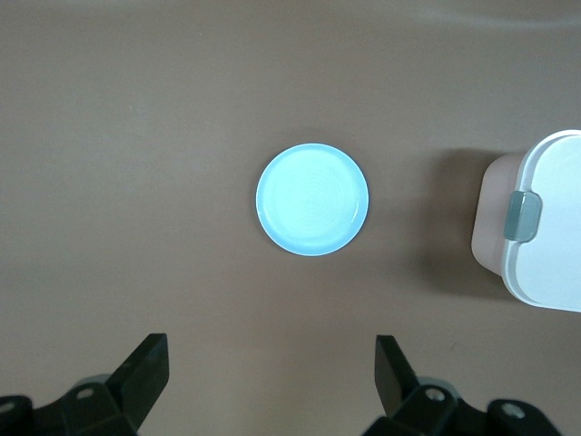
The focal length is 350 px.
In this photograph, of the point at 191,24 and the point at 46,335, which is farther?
the point at 46,335

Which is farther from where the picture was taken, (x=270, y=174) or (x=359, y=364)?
(x=359, y=364)

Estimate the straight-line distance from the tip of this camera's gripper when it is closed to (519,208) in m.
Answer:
0.430

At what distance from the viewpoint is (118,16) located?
55.5 cm

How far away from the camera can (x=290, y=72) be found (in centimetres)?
57.3

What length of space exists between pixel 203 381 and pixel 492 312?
53.9 centimetres

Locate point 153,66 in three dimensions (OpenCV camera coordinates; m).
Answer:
(-0.226, -0.251, 0.566)

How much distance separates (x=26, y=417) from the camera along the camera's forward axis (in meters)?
0.098

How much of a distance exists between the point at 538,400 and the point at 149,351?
793 millimetres

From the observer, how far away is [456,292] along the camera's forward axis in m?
0.628

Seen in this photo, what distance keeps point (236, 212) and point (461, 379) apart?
516mm

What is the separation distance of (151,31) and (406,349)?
69.5cm

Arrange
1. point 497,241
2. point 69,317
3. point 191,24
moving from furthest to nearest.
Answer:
point 69,317 > point 191,24 > point 497,241

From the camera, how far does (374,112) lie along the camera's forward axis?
586mm

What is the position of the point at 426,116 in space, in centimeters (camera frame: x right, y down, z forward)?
(22.3, -17.7, 58.9)

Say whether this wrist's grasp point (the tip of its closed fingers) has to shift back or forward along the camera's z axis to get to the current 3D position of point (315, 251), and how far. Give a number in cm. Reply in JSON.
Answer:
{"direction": "forward", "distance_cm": 43.5}

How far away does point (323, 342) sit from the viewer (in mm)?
632

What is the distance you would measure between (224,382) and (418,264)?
0.407 meters

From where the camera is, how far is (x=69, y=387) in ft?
2.059

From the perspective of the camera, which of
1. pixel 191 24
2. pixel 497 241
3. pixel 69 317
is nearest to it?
pixel 497 241

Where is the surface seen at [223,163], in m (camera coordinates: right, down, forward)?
(-0.116, -0.097, 0.588)

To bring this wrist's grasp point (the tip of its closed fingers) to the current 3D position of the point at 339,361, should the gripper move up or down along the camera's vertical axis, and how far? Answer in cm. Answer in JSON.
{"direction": "down", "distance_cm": 19.2}

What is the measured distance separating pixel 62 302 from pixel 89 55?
1.371 ft

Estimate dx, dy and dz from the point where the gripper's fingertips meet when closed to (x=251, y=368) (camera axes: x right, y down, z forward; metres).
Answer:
(-0.065, 0.202, 0.470)

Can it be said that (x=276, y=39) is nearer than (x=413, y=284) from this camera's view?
Yes

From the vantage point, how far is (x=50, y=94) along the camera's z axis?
0.566 metres

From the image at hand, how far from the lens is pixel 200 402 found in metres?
0.639
